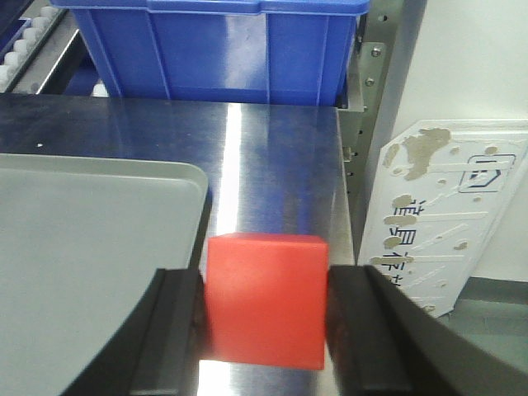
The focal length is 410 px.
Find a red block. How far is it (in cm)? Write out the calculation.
Pixel: (266, 296)
Opposite edges: (206, 298), (326, 303)
Apparent size = √((326 - 206)² + (303 - 298)²) = 120 px
Actual size ≈ 3.2 cm
Distance from the camera = focal length × actual size / apparent size = 410 × 3.2 / 120 = 10.9 cm
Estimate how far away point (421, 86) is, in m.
0.757
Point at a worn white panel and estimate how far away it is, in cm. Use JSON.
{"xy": [445, 215], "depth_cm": 94.3}
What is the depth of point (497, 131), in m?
0.805
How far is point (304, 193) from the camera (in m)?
0.421
